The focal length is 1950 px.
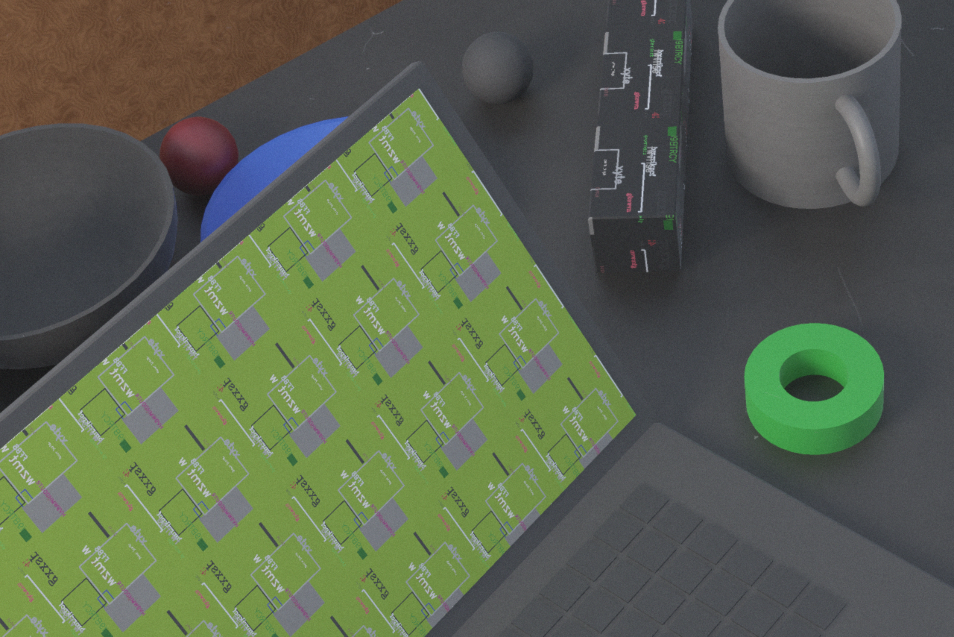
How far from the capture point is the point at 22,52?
137.5 cm

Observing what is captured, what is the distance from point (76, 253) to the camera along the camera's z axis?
41.49 inches

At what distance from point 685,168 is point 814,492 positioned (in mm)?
220

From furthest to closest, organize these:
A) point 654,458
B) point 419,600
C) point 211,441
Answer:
point 654,458, point 419,600, point 211,441

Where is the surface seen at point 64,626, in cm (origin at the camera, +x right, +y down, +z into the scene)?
(-16.0, 11.9, 75.3)

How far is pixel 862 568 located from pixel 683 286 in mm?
197

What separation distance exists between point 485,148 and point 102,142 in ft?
0.679

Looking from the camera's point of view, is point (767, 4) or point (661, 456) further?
point (767, 4)

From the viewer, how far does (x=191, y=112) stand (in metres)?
1.493

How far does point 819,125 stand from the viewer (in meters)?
0.960

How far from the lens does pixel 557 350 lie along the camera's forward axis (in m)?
0.881

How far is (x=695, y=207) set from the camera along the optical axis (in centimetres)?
101.6

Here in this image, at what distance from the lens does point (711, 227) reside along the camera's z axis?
100.4 cm

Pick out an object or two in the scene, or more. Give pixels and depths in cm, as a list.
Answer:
- ball (198, 154): 104.5 cm

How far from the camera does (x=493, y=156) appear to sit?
106.4 cm

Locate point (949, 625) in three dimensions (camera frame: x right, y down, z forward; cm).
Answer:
(19.8, 12.9, 81.6)
